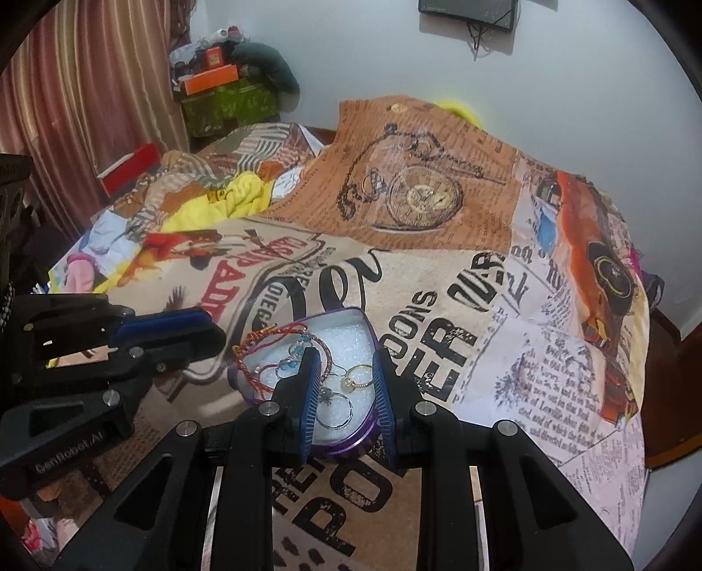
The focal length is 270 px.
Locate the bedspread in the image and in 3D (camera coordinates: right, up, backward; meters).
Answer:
[439,352], at (0.076, -0.049, -0.200)

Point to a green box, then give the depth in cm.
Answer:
(228, 106), 107.8 cm

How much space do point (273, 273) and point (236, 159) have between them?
30.34 inches

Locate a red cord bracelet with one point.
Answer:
[259,338]

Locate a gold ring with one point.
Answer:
(358, 379)

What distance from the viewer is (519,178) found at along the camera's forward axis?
47.7 centimetres

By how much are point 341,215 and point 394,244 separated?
11.8 cm

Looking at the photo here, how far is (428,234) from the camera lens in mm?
368

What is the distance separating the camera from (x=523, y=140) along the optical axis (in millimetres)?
881

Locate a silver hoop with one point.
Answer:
(336,411)

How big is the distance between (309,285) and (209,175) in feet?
2.362

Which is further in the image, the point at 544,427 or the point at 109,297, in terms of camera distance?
the point at 109,297

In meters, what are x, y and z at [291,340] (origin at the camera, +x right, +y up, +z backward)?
(-0.034, -0.034, -0.182)

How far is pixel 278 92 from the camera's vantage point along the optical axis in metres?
1.307

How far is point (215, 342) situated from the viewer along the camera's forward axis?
0.408ft

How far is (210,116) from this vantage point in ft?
3.674

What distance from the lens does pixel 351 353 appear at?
176 millimetres

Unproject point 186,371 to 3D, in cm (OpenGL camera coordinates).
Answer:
(-13.0, -6.7, -19.2)

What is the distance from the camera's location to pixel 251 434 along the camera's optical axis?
0.066 meters

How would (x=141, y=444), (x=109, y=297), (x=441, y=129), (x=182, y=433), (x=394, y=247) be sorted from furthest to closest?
(x=441, y=129) > (x=394, y=247) > (x=109, y=297) > (x=141, y=444) > (x=182, y=433)

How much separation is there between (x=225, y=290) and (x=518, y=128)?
4.285 ft

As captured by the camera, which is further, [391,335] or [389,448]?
[391,335]

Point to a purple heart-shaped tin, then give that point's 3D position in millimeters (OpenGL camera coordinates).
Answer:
(347, 446), at (3, -86, -132)
